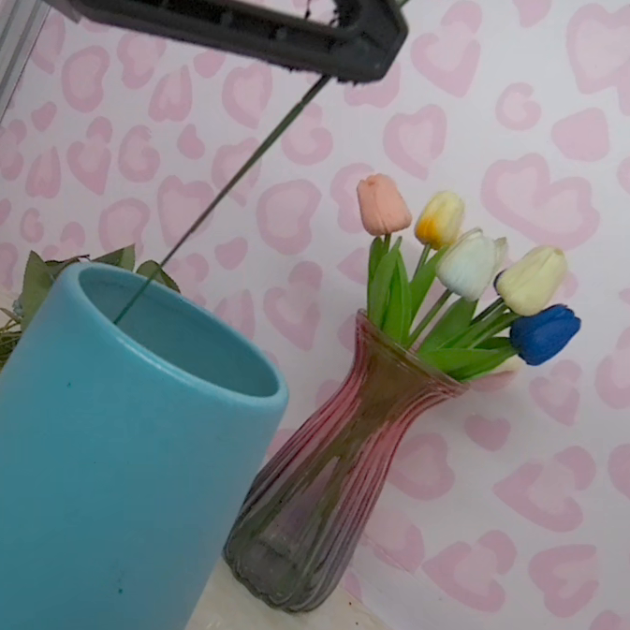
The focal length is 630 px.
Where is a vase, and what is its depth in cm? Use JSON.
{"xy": [315, 490], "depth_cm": 49.0}
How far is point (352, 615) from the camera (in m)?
0.544
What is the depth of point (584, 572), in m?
0.537
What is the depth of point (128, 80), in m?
0.714
